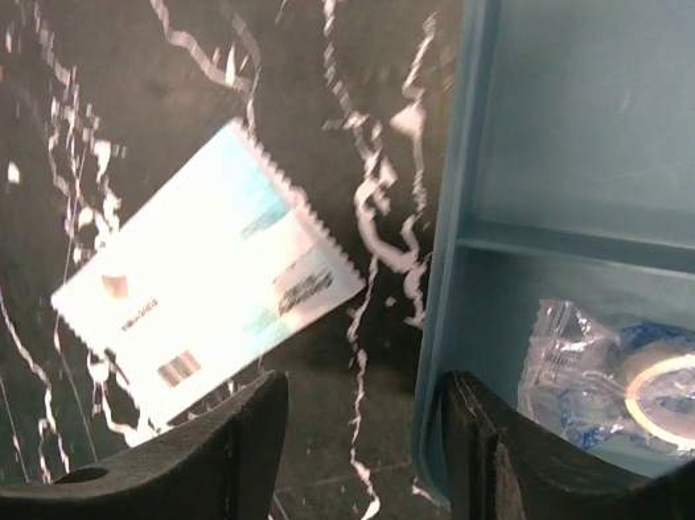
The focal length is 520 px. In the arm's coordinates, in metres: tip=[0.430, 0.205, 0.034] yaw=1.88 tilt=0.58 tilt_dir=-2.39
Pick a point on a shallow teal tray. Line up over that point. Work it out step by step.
Shallow teal tray: at (630, 165)
Where the gripper would land: (379, 356)
Error right in the picture ≈ 0.064 m
Error up in the picture ≈ 0.060 m
Picture right, in the arm's axes = (cos(yaw), sin(yaw)) = (cos(1.88), sin(1.88)) = (-0.304, 0.953)
Picture up, in the arm's axes = (-sin(yaw), cos(yaw)) = (-0.953, -0.304)
Move = error right * picture right + error up * picture up = 0.064 * (-0.304, 0.953) + 0.060 * (-0.953, -0.304) = (-0.077, 0.043) m
New position = tip + move = (0.430, 0.205) + (-0.077, 0.043) = (0.353, 0.248) m
Length of the move = sqrt((-0.077)^2 + 0.043^2) = 0.088 m
Lined up before the move (within 0.02 m)? 0.088 >= 0.02, so no
